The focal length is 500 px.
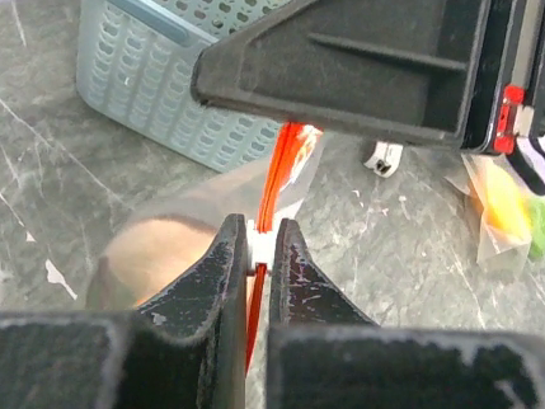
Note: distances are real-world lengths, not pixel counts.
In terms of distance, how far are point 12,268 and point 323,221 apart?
0.30 meters

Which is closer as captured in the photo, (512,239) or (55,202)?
(55,202)

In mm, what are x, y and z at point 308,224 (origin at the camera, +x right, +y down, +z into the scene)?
(39, 21, 540)

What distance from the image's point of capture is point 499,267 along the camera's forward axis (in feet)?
2.10

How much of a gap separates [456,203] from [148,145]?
413 millimetres

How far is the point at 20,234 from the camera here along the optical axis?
1.335 feet

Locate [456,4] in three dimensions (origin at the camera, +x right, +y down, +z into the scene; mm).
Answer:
(58, -63, 150)

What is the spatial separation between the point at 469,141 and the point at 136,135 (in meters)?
0.41

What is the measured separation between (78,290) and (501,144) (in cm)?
35.2

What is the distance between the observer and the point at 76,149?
465 millimetres

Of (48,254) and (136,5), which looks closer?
(136,5)

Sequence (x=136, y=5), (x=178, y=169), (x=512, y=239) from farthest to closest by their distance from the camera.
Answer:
(x=512, y=239) → (x=178, y=169) → (x=136, y=5)

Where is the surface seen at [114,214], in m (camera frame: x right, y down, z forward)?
(-0.140, 0.008, 0.450)

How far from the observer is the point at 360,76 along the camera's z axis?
0.15 meters

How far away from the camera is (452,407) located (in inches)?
1.22

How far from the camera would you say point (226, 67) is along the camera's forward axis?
5.32 inches

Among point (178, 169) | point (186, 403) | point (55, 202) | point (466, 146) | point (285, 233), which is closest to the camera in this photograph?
point (186, 403)

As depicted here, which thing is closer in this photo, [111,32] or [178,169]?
[111,32]

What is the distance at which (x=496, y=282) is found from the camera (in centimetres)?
62.0

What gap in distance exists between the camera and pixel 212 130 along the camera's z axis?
1.508ft

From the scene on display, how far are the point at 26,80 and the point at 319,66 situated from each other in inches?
16.75

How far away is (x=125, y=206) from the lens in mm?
458

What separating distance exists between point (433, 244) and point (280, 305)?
0.56 m
